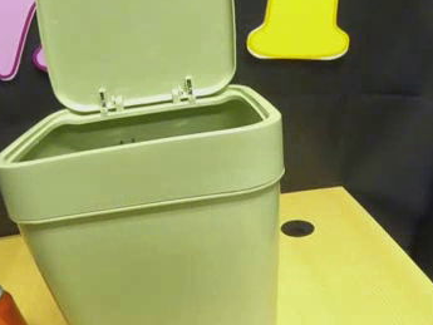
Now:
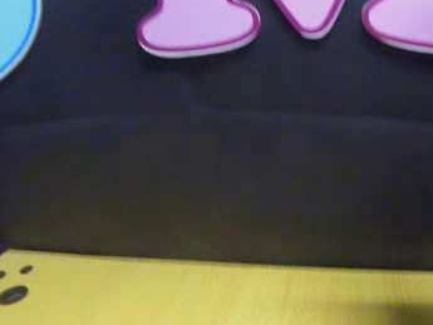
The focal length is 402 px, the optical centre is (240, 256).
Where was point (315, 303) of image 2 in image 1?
hidden
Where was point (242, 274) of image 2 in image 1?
[16, 242]
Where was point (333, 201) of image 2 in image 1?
hidden
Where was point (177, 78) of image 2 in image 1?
out of view
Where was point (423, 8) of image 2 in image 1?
hidden
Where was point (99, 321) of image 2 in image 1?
out of view
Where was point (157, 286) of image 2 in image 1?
out of view
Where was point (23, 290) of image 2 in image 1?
out of view
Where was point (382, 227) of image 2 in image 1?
hidden
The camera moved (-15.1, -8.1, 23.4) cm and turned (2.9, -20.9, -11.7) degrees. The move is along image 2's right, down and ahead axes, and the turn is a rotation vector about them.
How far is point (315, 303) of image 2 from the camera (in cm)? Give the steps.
Match in image 1: hidden, so can't triangulate
Depth by eye ≈ 49.4 cm
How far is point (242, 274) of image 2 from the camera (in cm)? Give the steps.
Match in image 1: (16, 242)
Lens distortion: too large to triangulate
Depth by eye ≈ 56.6 cm
